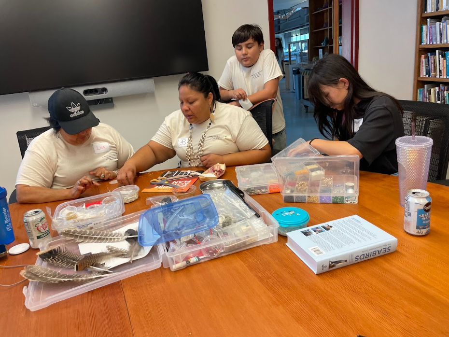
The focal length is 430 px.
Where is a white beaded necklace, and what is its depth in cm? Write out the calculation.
Pixel: (200, 144)
Edge pixels: (189, 166), (214, 103)
Apparent span = √((214 - 189)² + (166 - 103)²) = 68 px
Actual span ≈ 29.7 cm
Depth = focal length × actual span / apparent span = 430 × 29.7 / 68 = 187.8 cm
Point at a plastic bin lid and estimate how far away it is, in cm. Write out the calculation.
Pixel: (177, 220)
Edge pixels: (138, 232), (215, 207)
Apparent span = √((215 - 138)² + (232 - 207)²) = 81 px
Actual span ≈ 21.3 cm
Depth = focal length × actual span / apparent span = 430 × 21.3 / 81 = 113.1 cm
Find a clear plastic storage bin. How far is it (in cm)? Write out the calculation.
Pixel: (76, 288)
Edge pixels: (25, 298), (155, 246)
Apparent span = √((155 - 25)² + (298 - 246)²) = 140 px
Actual span ≈ 33.3 cm
Depth = focal length × actual span / apparent span = 430 × 33.3 / 140 = 102.3 cm
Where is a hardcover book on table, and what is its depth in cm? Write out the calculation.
Pixel: (340, 243)
Edge pixels: (289, 247), (396, 238)
Apparent span = √((396 - 289)² + (247 - 238)²) = 107 px
Actual span ≈ 25.5 cm
Depth = focal length × actual span / apparent span = 430 × 25.5 / 107 = 102.5 cm
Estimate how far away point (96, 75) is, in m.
2.58
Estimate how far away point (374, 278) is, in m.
0.96
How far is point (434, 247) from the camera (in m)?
1.03
